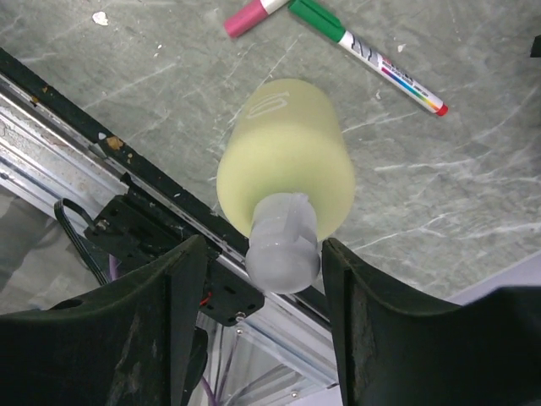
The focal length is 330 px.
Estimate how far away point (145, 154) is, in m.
0.29
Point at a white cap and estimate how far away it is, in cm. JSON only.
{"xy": [282, 257], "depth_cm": 13.1}
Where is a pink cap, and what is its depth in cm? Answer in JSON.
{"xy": [252, 13], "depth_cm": 22.3}
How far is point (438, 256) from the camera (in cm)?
34.5
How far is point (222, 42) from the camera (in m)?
0.24
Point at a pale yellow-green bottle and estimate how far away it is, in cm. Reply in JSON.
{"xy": [286, 178], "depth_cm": 15.9}
